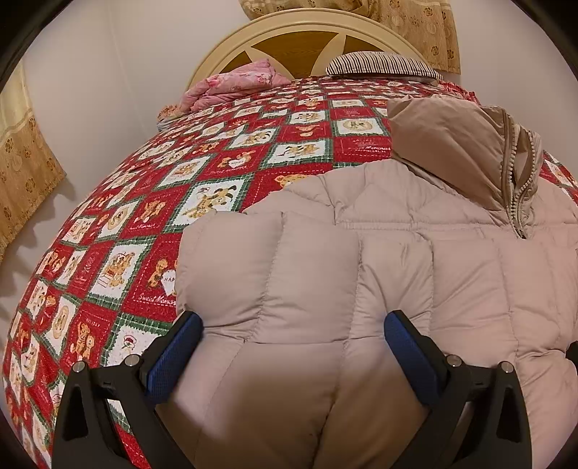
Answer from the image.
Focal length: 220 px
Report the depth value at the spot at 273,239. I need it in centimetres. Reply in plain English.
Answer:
The spot at 273,239 lies at roughly 12.6 cm from the camera.
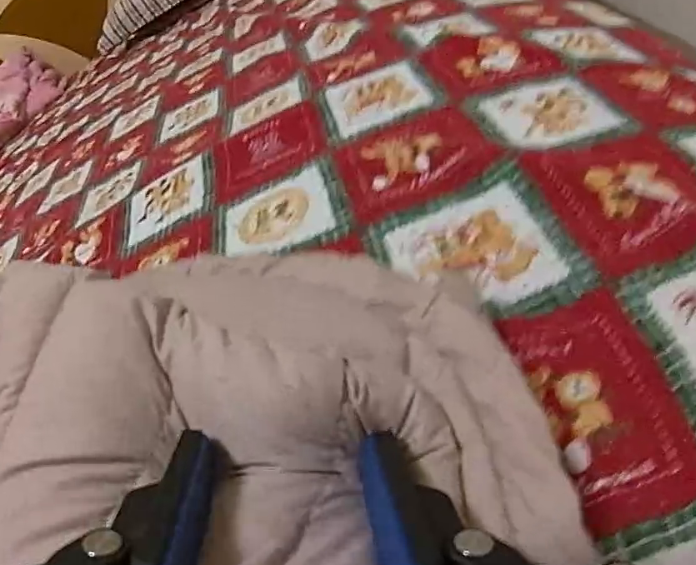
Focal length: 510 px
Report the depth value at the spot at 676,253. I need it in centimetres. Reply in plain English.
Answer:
The spot at 676,253 lies at roughly 18.4 cm from the camera.
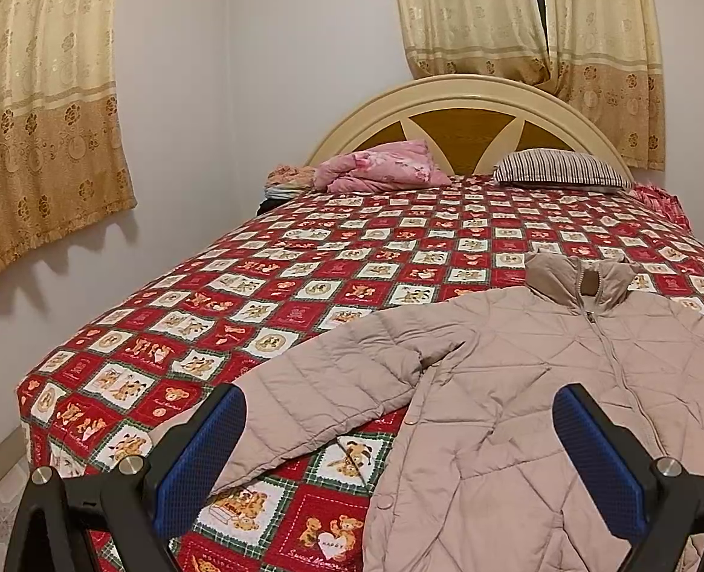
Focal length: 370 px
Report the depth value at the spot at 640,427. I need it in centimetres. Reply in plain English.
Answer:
The spot at 640,427 lies at roughly 25.1 cm from the camera.
